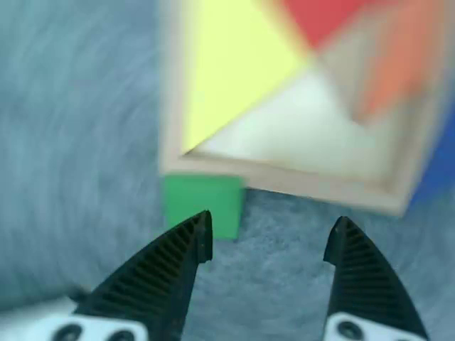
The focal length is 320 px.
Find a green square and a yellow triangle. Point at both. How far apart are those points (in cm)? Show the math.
Green square: at (202, 202), depth ≈ 15.4 cm
Yellow triangle: at (227, 64), depth ≈ 14.3 cm
Gap across the image ≈ 6.4 cm
Depth gap = 15.4 − 14.3 = 1.1 cm
Straight-line distance = √(gap across the image² + depth gap²) = √(6.4² + 1.1²) = 6.5 cm
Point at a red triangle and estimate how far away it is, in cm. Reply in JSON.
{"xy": [327, 18], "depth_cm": 13.8}
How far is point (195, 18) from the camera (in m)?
0.136
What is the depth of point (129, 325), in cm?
7.4
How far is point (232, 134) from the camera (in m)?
0.153
